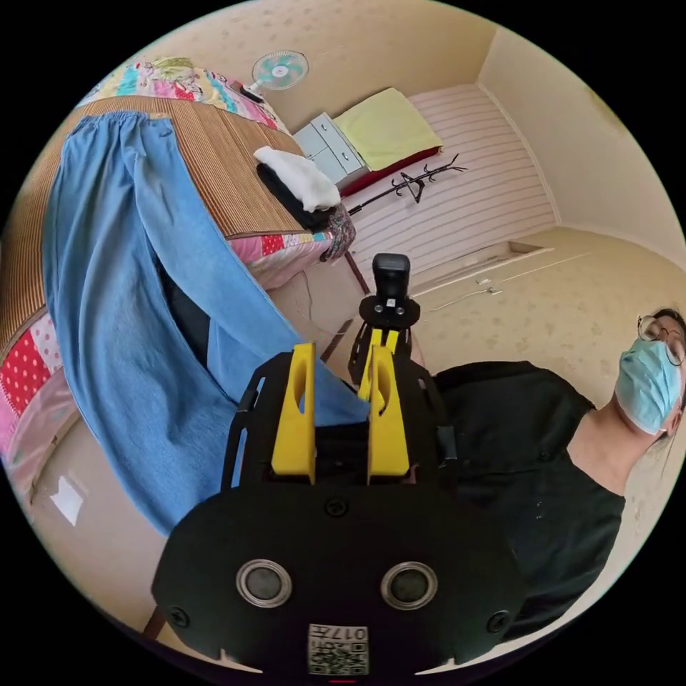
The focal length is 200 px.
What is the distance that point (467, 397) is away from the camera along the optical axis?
25.7 cm

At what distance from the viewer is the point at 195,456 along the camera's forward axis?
16.3 cm

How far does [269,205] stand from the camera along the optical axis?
524 millimetres

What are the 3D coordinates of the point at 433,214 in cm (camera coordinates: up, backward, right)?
(151.0, -182.3, 94.7)

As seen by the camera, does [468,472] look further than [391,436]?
Yes

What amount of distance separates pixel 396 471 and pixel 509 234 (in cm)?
281.5

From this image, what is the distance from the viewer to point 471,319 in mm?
931

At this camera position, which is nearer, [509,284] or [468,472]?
[468,472]

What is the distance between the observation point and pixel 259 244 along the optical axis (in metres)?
0.46

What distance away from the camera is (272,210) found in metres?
0.53

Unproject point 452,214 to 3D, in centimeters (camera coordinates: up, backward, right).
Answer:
(150.8, -175.8, 116.0)

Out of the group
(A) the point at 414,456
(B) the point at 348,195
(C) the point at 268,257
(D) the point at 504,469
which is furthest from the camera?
(B) the point at 348,195

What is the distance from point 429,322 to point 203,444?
1.18m

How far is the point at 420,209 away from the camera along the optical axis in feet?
6.00

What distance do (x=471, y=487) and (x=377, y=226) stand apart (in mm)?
2510

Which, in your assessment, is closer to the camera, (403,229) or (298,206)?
(298,206)

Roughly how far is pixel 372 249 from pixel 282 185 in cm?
192.9

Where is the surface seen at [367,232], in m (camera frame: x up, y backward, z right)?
(1.411, -2.163, 0.232)

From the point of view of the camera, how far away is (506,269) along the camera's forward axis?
3.898 feet

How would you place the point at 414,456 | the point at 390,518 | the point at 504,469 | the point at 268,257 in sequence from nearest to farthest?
the point at 390,518 < the point at 414,456 < the point at 504,469 < the point at 268,257

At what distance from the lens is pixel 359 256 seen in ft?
7.88

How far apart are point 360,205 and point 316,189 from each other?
1639 millimetres

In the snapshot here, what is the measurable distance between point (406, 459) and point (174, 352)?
0.29 metres
